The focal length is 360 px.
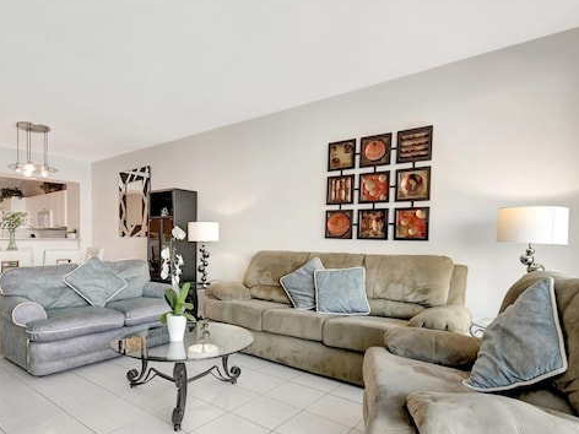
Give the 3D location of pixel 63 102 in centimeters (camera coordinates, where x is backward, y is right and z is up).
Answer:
(-378, -249, 126)

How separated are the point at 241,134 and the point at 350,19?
2409 mm

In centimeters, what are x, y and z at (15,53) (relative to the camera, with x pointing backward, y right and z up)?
(-273, -221, 132)

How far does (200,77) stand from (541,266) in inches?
122

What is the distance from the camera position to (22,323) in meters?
2.65

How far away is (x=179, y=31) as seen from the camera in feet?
8.40

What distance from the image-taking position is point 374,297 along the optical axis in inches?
128

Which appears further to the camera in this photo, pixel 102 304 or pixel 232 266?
pixel 232 266

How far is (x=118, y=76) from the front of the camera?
3.24 m

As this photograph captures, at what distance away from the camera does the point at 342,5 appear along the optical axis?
238 cm

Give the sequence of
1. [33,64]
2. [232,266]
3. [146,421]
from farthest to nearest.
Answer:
1. [232,266]
2. [33,64]
3. [146,421]

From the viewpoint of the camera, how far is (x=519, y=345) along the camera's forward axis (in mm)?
1649

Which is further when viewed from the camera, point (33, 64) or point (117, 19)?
point (33, 64)

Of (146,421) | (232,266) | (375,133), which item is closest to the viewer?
(146,421)

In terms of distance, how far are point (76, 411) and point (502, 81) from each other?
3.97 m

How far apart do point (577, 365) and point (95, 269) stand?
363 centimetres

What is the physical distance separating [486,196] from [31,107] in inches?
186

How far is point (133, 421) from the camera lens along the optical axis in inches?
83.0

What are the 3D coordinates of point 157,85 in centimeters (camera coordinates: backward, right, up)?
(-348, -131, 129)

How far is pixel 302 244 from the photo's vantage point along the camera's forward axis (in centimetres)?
411

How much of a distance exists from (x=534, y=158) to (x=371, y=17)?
65.4 inches

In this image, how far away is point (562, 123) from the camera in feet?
9.61
